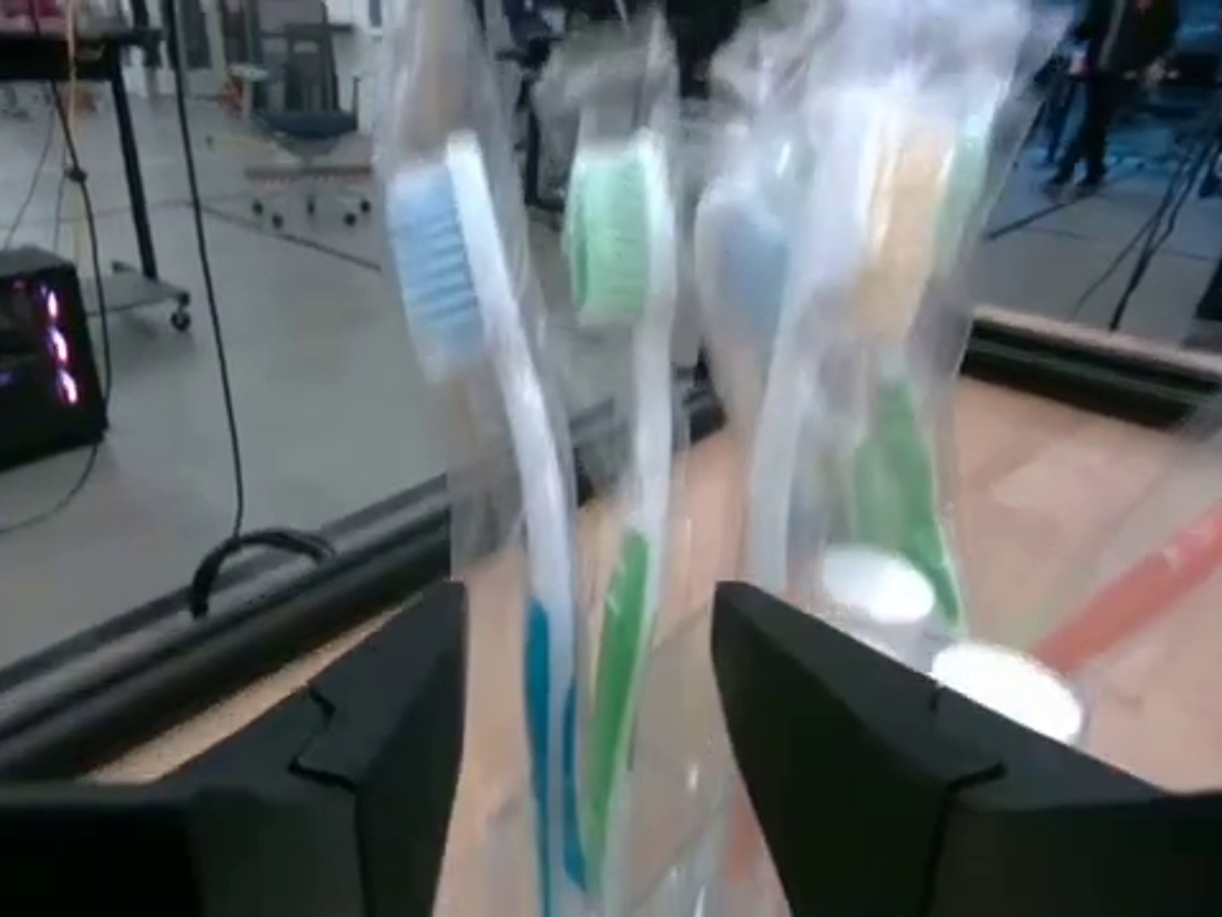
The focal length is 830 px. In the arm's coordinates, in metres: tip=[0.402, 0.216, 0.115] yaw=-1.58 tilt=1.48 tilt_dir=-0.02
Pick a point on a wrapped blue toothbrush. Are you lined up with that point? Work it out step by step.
Wrapped blue toothbrush: at (543, 638)
Where the gripper would land if lowered vertically: (578, 701)
Offset right in the picture ≈ -0.005 m
Offset up in the picture ≈ 0.003 m
Picture right, in the arm's axes = (cos(yaw), sin(yaw)) = (cos(-1.58), sin(-1.58)) = (-0.009, -1.000)
Picture up, in the arm's axes = (-sin(yaw), cos(yaw)) = (1.000, -0.009)
Move = offset right × picture right + offset up × picture up = -0.005 × (-0.009, -1.000) + 0.003 × (1.000, -0.009) = (0.003, 0.005) m
Target = tip + move = (0.402, 0.216) + (0.003, 0.005) = (0.405, 0.221) m
Distance to move = √(0.003² + 0.005²) = 0.006 m
Lined up (within 0.02 m)? 0.006 < 0.02, so yes
